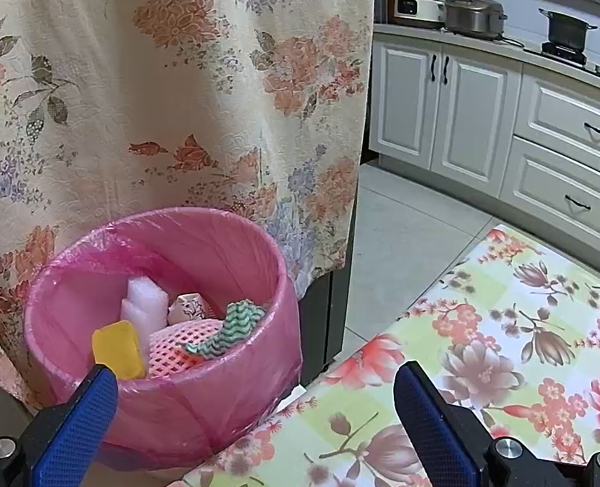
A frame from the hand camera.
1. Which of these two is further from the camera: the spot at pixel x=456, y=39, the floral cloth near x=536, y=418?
the spot at pixel x=456, y=39
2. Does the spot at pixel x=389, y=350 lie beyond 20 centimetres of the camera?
yes
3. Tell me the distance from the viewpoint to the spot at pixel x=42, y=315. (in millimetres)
about 288 millimetres
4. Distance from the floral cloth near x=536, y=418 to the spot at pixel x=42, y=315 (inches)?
about 17.8 inches
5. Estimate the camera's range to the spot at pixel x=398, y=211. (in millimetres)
about 1729 millimetres
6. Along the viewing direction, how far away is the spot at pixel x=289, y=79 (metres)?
about 0.482 metres
